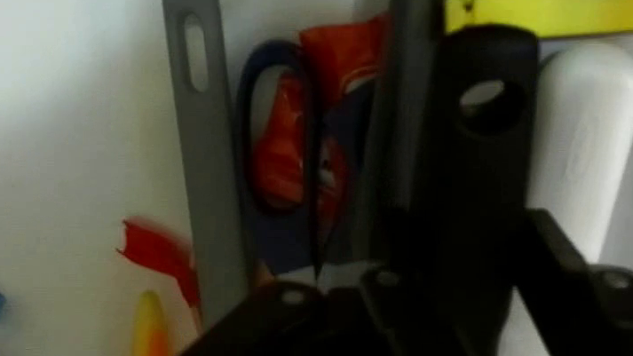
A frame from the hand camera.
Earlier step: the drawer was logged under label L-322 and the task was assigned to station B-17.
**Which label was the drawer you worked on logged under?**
The drawer was logged under label L-322.

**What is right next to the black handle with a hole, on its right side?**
A rounded white object

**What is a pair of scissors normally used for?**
Scissors are normally used for cutting things such as paper or packaging.

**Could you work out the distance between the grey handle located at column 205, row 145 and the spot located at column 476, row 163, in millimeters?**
around 109 millimeters

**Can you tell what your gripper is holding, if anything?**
Not clear from this view

